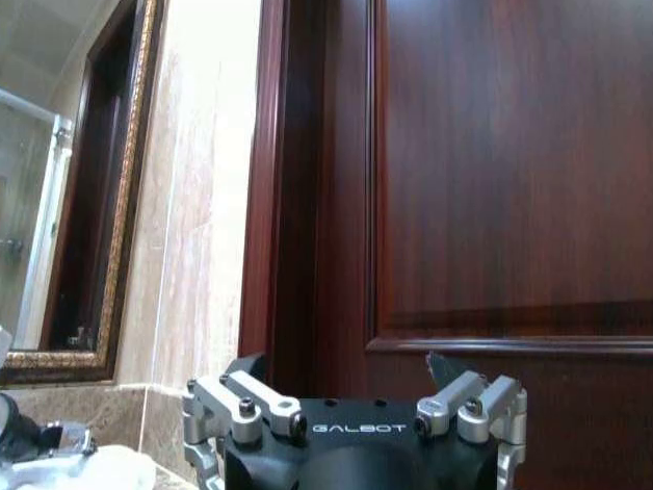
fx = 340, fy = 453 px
The depth of pixel (642,91) is 37.4 cm.
Pixel (55,144) appears at a camera distance of 173.1 cm.
Taking pixel (187,292) as the reference, pixel (186,69) is farther away by 17.8 cm.
